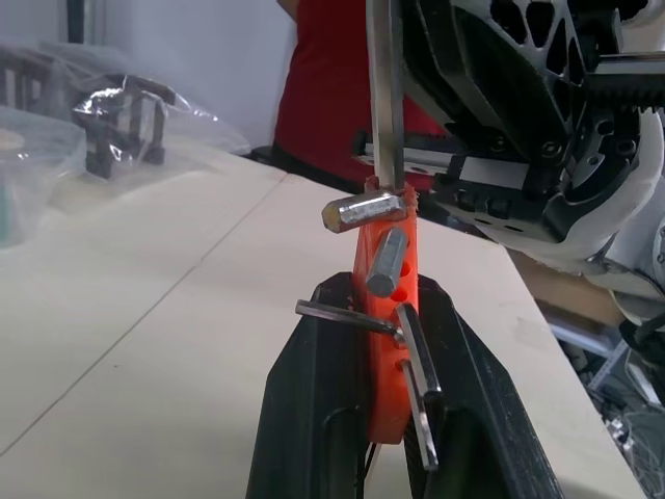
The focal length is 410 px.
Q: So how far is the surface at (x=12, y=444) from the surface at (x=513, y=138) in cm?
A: 24.7
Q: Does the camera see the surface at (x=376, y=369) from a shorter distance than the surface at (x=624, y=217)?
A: Yep
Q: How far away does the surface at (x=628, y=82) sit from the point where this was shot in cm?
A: 9.7
